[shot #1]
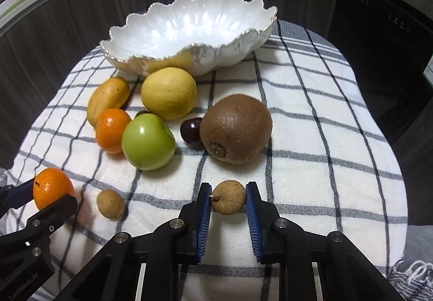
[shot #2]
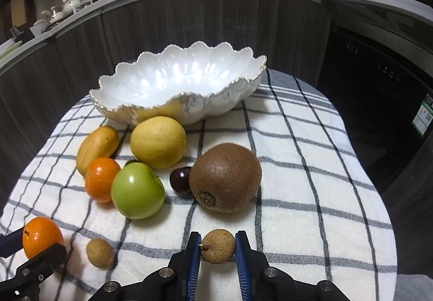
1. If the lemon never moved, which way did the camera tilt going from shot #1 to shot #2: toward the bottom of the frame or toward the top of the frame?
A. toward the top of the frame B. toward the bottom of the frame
A
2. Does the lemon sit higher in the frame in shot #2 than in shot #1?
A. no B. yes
A
